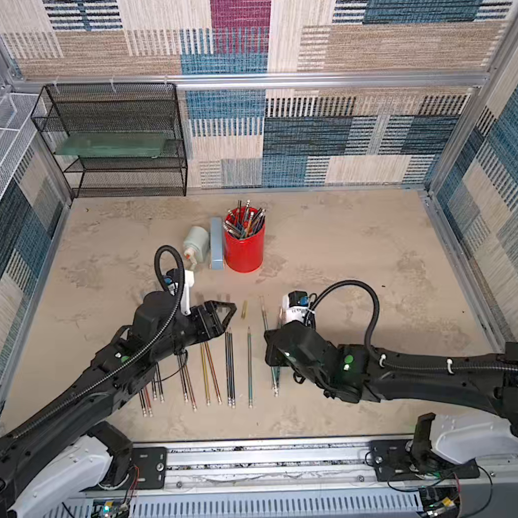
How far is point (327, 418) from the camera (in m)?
0.81
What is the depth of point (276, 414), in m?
0.82
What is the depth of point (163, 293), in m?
0.64
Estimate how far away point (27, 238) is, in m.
1.04
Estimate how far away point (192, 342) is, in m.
0.70
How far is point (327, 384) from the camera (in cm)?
61.6
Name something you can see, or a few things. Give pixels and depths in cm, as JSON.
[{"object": "dark blue pencil clear cap", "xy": [228, 345], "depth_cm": 90.6}]
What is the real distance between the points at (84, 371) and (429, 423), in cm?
58.4
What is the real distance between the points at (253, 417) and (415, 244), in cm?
65.8
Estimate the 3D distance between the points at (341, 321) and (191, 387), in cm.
39.5
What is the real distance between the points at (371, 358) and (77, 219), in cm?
93.2
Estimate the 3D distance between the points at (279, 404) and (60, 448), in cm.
47.7
